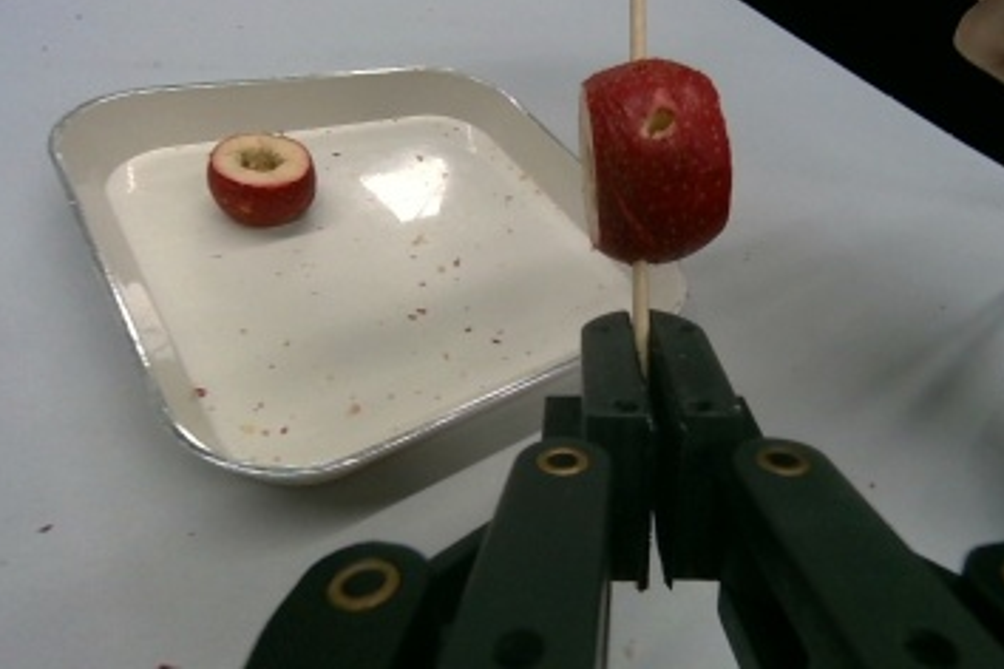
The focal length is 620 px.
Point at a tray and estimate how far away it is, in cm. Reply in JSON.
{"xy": [336, 330], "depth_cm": 16.8}
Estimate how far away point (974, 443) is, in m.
0.211
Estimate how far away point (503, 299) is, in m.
0.194
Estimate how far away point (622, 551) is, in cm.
7.5
